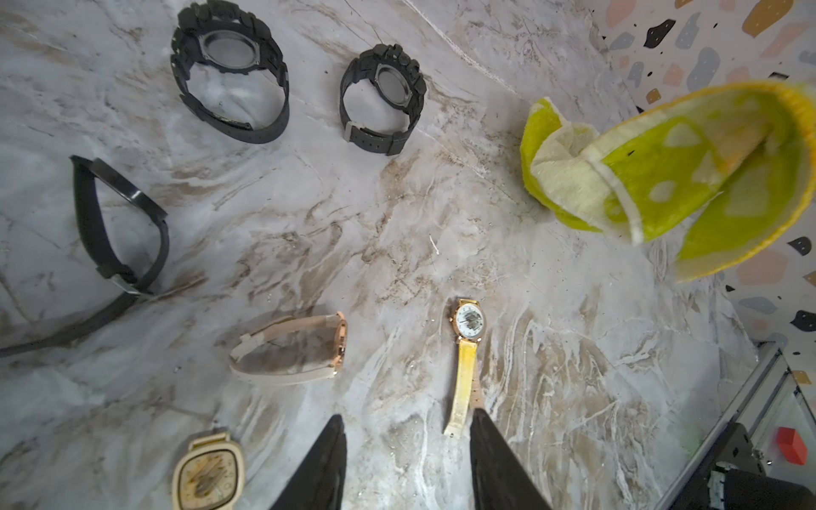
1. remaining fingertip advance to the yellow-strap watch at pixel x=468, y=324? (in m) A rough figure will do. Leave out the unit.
0.14
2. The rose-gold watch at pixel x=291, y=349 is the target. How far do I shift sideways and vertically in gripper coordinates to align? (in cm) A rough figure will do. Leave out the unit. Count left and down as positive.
(8, 5)
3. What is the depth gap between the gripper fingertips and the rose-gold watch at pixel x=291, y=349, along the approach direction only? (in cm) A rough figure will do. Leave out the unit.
9
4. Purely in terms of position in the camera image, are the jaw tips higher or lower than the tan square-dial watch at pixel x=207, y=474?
higher
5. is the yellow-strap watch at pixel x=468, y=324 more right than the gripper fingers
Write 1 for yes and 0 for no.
1
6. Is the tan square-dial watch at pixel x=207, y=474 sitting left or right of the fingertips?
left
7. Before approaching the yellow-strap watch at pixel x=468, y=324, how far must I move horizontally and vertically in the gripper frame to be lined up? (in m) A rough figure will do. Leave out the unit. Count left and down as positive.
(-0.06, 0.06)
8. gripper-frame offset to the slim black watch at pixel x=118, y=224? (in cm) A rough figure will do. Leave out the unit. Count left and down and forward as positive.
(18, -3, 11)
